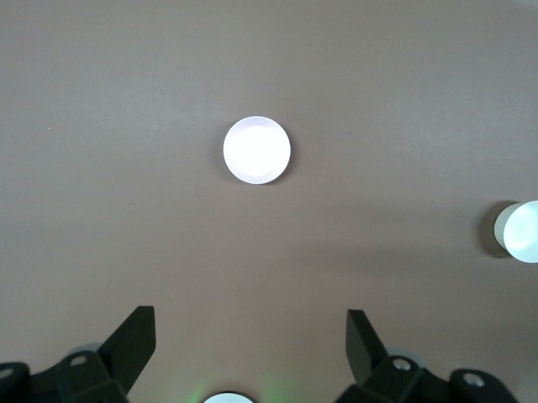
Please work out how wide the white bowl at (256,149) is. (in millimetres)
124
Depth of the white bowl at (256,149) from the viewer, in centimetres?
61.6
